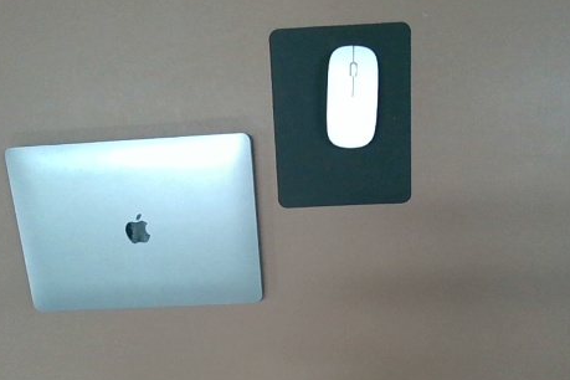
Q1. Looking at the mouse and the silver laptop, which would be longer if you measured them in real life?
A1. The silver laptop

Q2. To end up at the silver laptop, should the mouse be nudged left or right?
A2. Left

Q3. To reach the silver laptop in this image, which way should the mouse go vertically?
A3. Down

